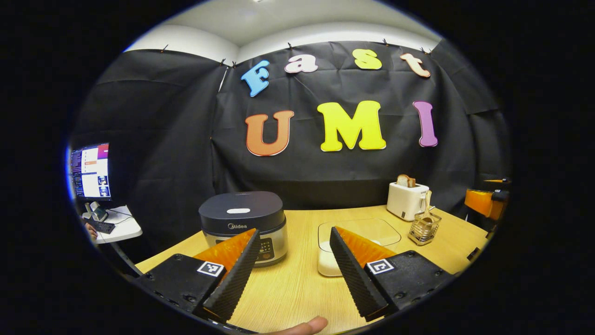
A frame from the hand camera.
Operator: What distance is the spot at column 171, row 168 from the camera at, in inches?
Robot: about 25.2 in
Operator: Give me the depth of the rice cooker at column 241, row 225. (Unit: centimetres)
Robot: about 23.2 cm
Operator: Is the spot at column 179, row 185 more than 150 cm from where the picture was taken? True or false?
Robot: false
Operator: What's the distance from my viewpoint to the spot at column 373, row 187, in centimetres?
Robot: about 64.5 cm
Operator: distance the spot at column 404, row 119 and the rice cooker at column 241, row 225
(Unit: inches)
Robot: about 31.4 in
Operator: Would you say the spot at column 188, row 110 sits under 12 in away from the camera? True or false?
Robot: false
